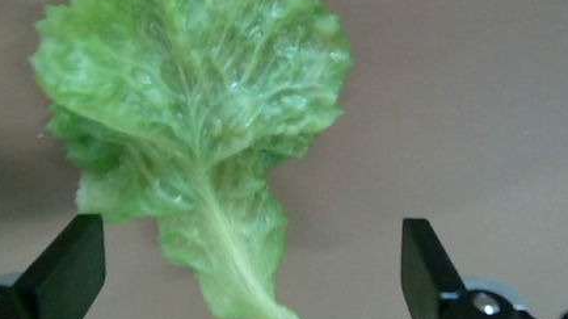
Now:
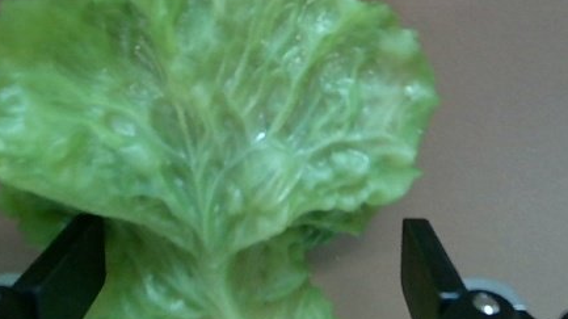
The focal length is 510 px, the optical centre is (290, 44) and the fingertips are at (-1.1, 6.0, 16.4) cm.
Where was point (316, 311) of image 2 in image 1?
[271, 210]
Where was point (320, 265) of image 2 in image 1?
[275, 180]
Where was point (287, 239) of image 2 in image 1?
[251, 159]
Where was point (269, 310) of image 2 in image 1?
[239, 205]
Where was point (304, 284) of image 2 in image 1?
[263, 188]
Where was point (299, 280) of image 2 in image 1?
[260, 185]
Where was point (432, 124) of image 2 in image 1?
[348, 77]
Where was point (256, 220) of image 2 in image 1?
[231, 139]
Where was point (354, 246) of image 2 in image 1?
[298, 165]
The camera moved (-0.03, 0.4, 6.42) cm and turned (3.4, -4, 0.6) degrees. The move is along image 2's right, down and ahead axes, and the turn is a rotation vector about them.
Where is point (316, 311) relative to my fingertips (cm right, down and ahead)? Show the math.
Match in image 1: (271, 210)
Lens distortion: small
With the camera's turn undone = (271, 210) rotated by (-3.4, 4, -0.6) degrees = (309, 244)
Parallax in y = 244 - 311 = -67 px
Pixels from centre = 244 - 44 = 200 px
Depth = (focal length · move down - pixels from centre · move ahead) / parallax = (510 · 0.4 - 200 · 6.42) / (-67) = (204 - 1284) / (-67) = -1080 / (-67) = 16.1 cm
Right of the camera = (x - centre x) · depth / focal length = (316 - 290) · 16.1 / 510 = 0.8 cm
Down from the camera = (y - centre y) · depth / focal length = (311 - 44) · 16.1 / 510 = 8.4 cm
Offset = (right, down, depth) - fingertips = (0.8, 8.4, 16.1) - (-1.1, 6.0, 16.4) = (1.9, 2.4, -0.3) cm
Is that point where the fingertips would close? no
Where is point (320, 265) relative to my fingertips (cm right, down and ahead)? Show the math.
Match in image 1: (275, 180)
Lens distortion: small
With the camera's turn undone = (275, 180) rotated by (-3.4, 4, -0.6) degrees = (312, 213)
Parallax in y = 213 - 265 = -52 px
Pixels from centre = 213 - 44 = 169 px
Depth = (focal length · move down - pixels from centre · move ahead) / parallax = (510 · 0.4 - 169 · 6.42) / (-52) = (204 - 1084.98) / (-52) = -880.98 / (-52) = 16.9 cm
Right of the camera = (x - centre x) · depth / focal length = (320 - 290) · 16.9 / 510 = 1.0 cm
Down from the camera = (y - centre y) · depth / focal length = (265 - 44) · 16.9 / 510 = 7.3 cm
Offset = (right, down, depth) - fingertips = (1.0, 7.3, 16.9) - (-1.1, 6.0, 16.4) = (2.1, 1.3, 0.5) cm
Is that point where the fingertips would close? maybe
